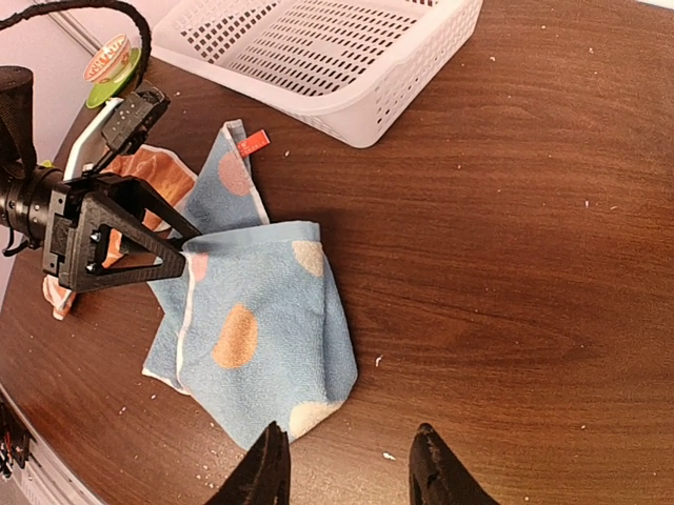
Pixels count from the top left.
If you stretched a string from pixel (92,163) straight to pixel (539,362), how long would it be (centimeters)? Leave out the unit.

34.6

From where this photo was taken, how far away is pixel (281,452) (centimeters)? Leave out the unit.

8.9

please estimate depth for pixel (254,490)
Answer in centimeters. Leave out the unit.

6.2

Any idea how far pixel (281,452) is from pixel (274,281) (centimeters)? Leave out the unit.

16.3

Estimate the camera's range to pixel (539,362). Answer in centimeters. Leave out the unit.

20.4

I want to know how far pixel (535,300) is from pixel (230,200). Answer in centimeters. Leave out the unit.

26.9

